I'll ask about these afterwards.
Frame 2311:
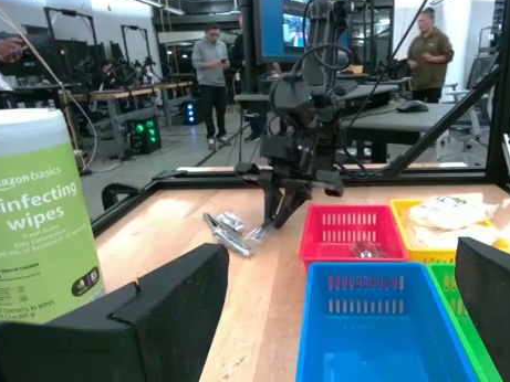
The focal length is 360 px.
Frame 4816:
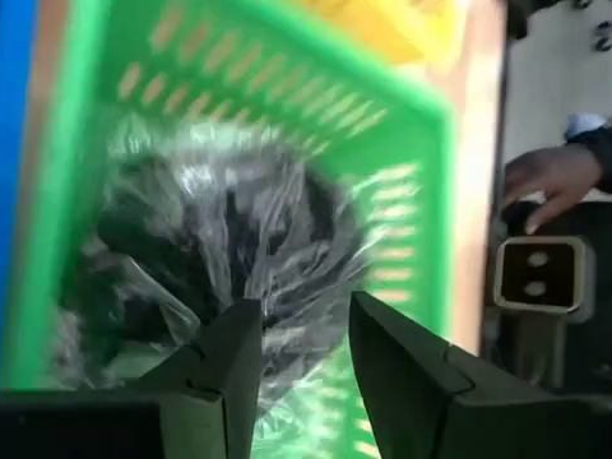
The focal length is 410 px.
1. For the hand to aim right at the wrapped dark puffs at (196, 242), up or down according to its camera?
up
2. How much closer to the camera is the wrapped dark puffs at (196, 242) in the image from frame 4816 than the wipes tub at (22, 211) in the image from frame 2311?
21.9 cm
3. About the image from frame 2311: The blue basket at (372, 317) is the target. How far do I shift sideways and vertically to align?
right by 5.9 cm / down by 20.8 cm
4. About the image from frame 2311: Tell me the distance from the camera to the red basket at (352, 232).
54.2 cm
